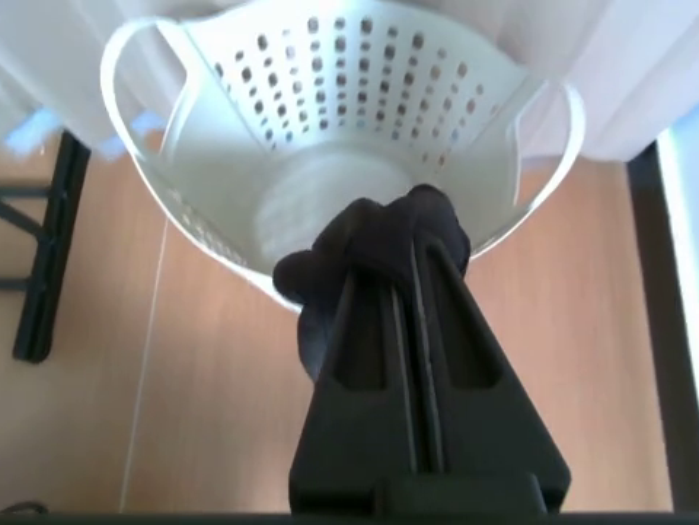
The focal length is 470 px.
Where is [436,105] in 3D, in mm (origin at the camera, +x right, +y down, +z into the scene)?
(124, -222, 669)

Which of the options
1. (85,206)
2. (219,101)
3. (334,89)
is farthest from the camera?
(85,206)

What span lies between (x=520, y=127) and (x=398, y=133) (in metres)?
0.26

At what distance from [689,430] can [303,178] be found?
0.70 m

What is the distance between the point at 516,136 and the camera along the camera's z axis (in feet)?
1.77

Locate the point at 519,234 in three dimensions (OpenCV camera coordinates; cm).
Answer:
(29.8, -5.0, 82.1)

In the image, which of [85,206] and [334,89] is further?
[85,206]

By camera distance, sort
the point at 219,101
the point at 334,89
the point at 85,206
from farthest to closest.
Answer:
the point at 85,206
the point at 334,89
the point at 219,101

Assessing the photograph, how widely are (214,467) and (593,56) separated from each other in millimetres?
770

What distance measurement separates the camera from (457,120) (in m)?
0.65

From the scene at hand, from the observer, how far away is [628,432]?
2.365ft

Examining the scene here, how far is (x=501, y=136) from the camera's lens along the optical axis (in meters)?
0.57

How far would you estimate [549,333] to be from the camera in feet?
2.52

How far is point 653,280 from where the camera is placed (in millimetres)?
762

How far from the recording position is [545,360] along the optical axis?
756 mm

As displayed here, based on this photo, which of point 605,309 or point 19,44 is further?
point 605,309

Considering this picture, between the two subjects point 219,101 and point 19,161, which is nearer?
point 219,101

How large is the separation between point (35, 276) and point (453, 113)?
2.282 feet

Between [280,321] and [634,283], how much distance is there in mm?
601

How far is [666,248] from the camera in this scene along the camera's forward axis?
0.73 m

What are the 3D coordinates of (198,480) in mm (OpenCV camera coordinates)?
(-220, 320, 702)

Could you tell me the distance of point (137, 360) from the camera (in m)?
0.76

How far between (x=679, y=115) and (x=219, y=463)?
85.7 centimetres
